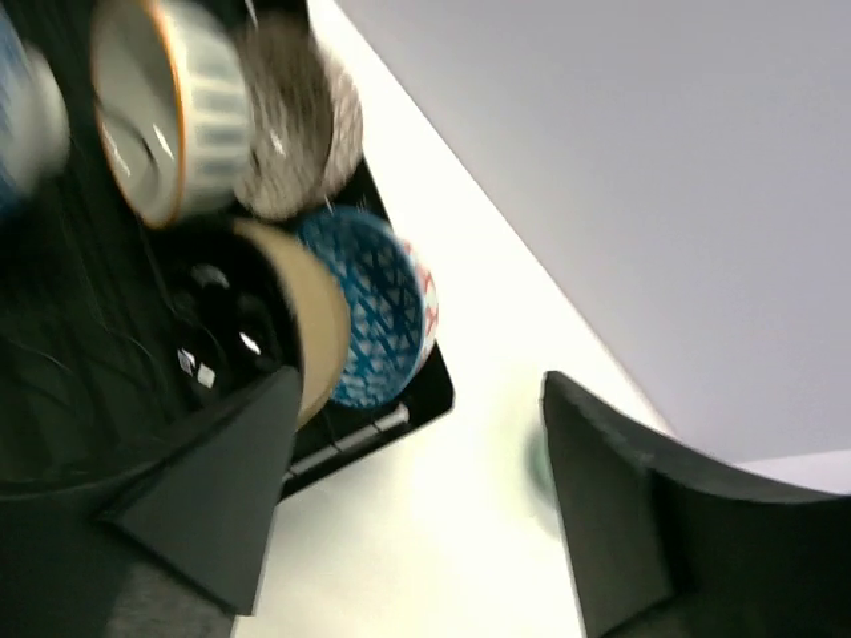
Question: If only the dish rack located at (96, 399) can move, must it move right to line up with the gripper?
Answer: yes

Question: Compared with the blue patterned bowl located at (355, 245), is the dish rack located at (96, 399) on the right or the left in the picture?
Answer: left

